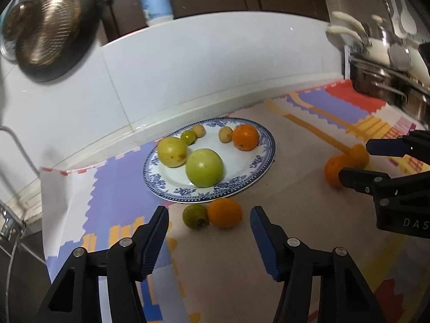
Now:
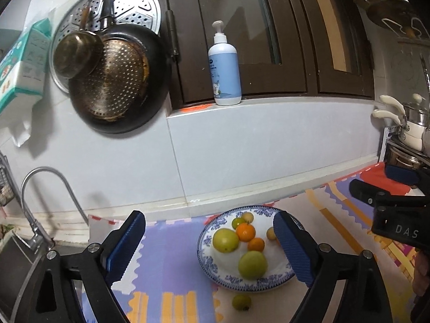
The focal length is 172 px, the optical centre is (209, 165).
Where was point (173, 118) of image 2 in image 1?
[107, 47]
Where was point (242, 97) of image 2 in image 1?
[176, 17]
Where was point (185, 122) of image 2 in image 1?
[118, 46]
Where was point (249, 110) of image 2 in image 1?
[181, 23]
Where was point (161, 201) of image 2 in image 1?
[107, 136]
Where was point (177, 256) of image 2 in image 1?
[125, 185]
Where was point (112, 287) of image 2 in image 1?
[66, 240]
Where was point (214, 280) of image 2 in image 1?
[161, 196]
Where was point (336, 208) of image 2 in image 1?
[302, 113]
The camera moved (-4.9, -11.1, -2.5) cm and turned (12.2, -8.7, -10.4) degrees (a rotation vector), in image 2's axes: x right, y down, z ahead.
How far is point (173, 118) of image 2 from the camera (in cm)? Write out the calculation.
In image 1: (107, 47)
Lens distortion: too large to triangulate
Depth ≈ 32.3 cm
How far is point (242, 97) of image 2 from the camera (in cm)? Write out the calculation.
In image 1: (176, 17)
Lens distortion: too large to triangulate
Depth ≈ 38.2 cm
